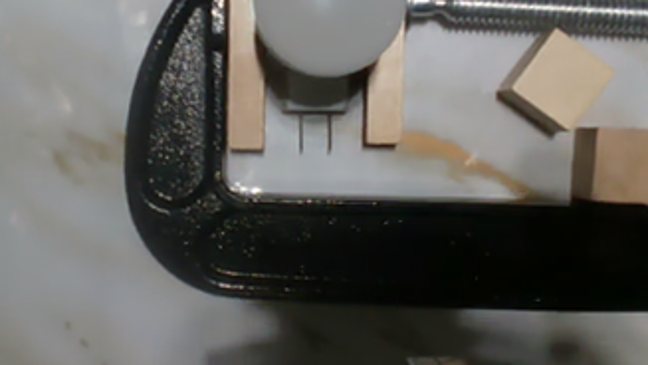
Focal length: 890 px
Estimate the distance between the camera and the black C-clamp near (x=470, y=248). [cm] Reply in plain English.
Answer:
Estimated at 38.0 centimetres.
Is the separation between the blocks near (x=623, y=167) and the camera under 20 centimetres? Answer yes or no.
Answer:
No
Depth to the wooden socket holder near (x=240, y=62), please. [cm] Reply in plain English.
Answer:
35.9 centimetres from the camera.
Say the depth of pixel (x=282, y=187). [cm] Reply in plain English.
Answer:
38.8 centimetres.
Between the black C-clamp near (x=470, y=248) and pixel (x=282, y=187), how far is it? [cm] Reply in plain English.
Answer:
It's about 8.4 centimetres.
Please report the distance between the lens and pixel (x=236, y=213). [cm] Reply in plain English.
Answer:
37.4 centimetres from the camera.
